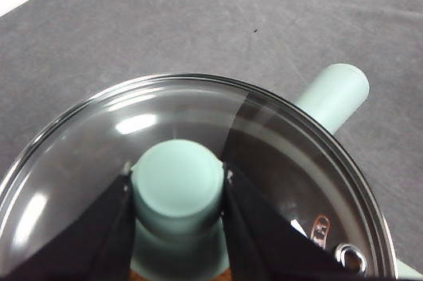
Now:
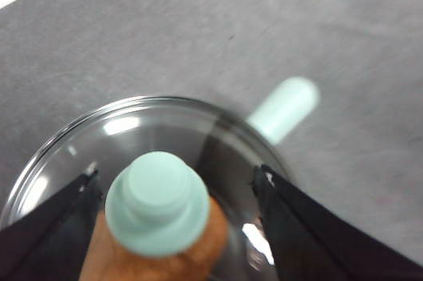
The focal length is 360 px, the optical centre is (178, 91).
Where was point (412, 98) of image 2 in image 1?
out of view
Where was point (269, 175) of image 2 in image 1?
on the gripper
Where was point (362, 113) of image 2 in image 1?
[412, 106]
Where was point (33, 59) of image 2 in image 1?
[44, 61]
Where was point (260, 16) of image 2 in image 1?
[286, 7]
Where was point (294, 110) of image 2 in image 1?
[344, 99]
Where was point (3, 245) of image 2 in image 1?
on the gripper
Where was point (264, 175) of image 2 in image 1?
on the gripper
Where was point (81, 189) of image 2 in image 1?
on the gripper
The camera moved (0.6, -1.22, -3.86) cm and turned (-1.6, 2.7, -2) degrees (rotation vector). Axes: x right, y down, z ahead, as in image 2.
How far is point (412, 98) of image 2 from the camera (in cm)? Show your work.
In image 1: out of view, so can't triangulate
Depth by eye ≈ 42.6 cm
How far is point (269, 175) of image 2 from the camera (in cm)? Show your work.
In image 1: it moves with the camera, so can't triangulate
Depth by eye ≈ 10.9 cm
